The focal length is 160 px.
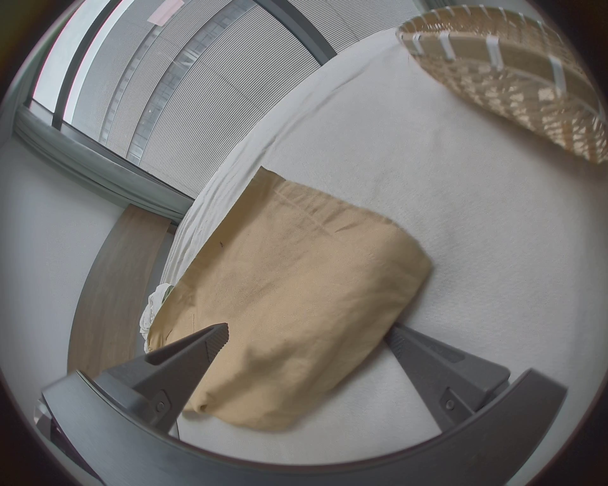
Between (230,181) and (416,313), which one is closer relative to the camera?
(416,313)

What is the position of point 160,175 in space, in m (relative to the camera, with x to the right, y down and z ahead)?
(-1.064, -0.511, 0.927)

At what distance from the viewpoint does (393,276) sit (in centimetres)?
7.3

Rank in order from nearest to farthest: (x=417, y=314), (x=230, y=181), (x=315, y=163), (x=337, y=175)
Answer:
(x=417, y=314), (x=337, y=175), (x=315, y=163), (x=230, y=181)

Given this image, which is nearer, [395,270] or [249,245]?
[395,270]

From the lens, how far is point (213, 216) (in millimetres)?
398

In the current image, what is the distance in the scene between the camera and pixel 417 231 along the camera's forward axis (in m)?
0.083

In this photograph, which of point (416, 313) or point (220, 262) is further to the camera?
point (220, 262)

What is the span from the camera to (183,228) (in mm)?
897

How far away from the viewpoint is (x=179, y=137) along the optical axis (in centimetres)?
79.9

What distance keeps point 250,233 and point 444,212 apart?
0.199m

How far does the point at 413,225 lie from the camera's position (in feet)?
0.280

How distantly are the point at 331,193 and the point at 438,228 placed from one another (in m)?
0.093

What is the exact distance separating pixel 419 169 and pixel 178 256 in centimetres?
87.6

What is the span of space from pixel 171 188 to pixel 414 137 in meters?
1.482

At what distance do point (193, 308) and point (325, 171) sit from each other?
0.284m

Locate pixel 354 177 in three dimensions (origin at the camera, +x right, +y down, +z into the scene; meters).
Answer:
(0.045, -0.057, 0.133)

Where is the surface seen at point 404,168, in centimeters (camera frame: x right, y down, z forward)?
(7.5, -5.5, 10.2)

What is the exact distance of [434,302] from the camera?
6.3 centimetres

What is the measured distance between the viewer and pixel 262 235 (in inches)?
7.17

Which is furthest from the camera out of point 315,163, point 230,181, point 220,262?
point 230,181

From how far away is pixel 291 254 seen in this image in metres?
0.137

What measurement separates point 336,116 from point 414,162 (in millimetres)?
170
